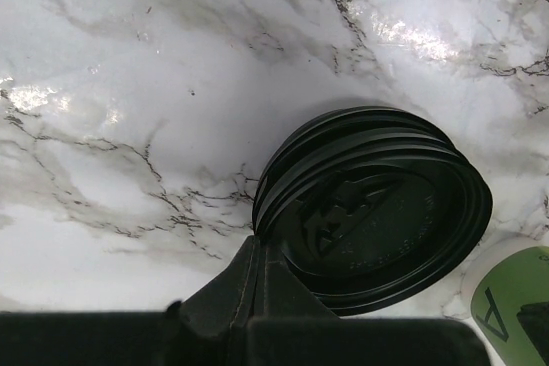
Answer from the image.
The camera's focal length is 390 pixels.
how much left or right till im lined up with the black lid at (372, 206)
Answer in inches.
Right by 1.7 in.
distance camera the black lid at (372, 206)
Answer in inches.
6.1 in.
